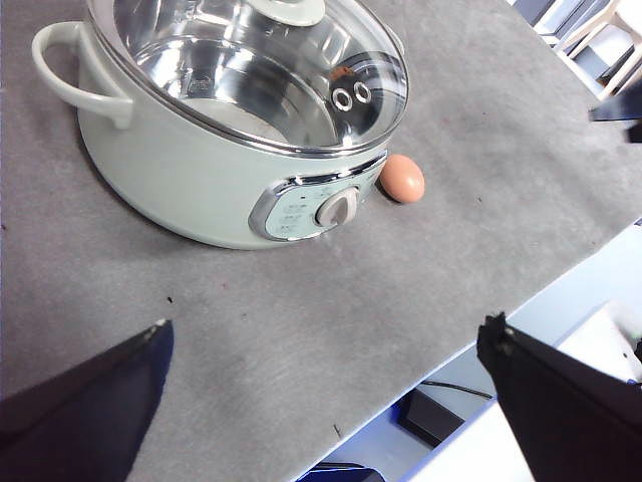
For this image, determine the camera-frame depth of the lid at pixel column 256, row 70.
17.3 inches.
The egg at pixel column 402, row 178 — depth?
19.0 inches.
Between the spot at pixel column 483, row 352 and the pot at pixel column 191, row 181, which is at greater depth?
The pot at pixel column 191, row 181.
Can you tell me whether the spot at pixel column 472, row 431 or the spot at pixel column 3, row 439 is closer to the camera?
The spot at pixel column 3, row 439.
